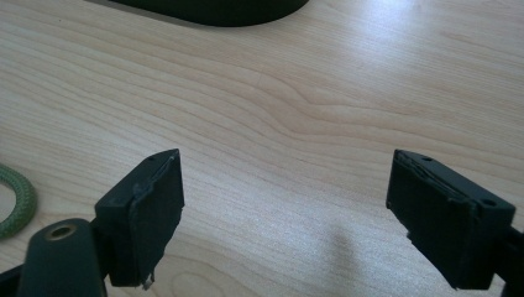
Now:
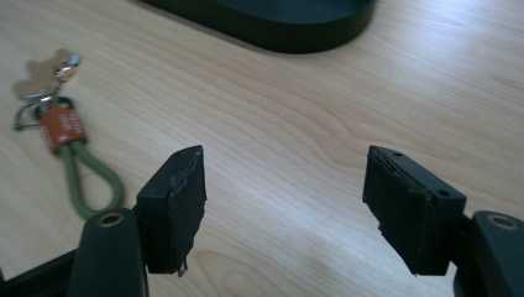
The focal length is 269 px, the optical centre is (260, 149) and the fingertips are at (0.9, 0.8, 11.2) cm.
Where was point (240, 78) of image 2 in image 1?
[177, 56]
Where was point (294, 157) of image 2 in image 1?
[246, 132]
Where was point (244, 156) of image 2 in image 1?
[187, 137]
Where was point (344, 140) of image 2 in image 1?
[300, 108]
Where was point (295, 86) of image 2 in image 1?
[241, 58]
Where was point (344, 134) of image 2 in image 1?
[299, 101]
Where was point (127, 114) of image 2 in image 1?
[41, 107]
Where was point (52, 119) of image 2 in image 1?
out of view
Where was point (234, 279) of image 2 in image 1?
[185, 282]
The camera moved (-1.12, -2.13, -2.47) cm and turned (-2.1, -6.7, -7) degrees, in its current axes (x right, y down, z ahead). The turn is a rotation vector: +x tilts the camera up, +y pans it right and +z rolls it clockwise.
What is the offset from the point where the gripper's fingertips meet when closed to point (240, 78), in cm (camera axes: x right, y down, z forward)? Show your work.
Match in image 1: (177, 56)
Lens distortion: small
Without the rotation = (177, 56) rotated by (2.1, 6.7, 7) degrees = (222, 40)
Parallax in y = 40 − 78 = -38 px
Pixels from centre = 40 − 149 = -109 px
Depth = (focal length × move down − pixels from centre × move ahead) ÷ parallax = (269 × (-2.13) − (-109) × (-2.47)) ÷ (-38) = (-572.97 − 269.23) ÷ (-38) = -842.2 ÷ (-38) = 22.2 cm
Right of the camera = (x − centre x) × depth ÷ focal length = (240 − 260) × 22.2 ÷ 269 = -1.7 cm
Down from the camera = (y − centre y) × depth ÷ focal length = (78 − 149) × 22.2 ÷ 269 = -5.9 cm
From the fingertips = (right, down, depth) − fingertips = (-1.7, -5.9, 22.2) − (0.9, 0.8, 11.2) = (-2.6, -6.7, 11.0) cm
Would closing now pinch that exact spot? no
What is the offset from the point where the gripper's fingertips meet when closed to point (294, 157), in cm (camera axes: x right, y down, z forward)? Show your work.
Match in image 1: (246, 132)
Lens distortion: small
Without the rotation = (246, 132) rotated by (2.1, 6.7, 7) degrees = (280, 122)
Parallax in y = 122 − 157 = -35 px
Pixels from centre = 122 − 149 = -27 px
Depth = (focal length × move down − pixels from centre × move ahead) ÷ parallax = (269 × (-2.13) − (-27) × (-2.47)) ÷ (-35) = (-572.97 − 66.69) ÷ (-35) = -639.66 ÷ (-35) = 18.3 cm
Right of the camera = (x − centre x) × depth ÷ focal length = (294 − 260) × 18.3 ÷ 269 = 2.3 cm
Down from the camera = (y − centre y) × depth ÷ focal length = (157 − 149) × 18.3 ÷ 269 = 0.5 cm
From the fingertips = (right, down, depth) − fingertips = (2.3, 0.5, 18.3) − (0.9, 0.8, 11.2) = (1.4, -0.3, 7.1) cm
Would closing now pinch that exact spot? no
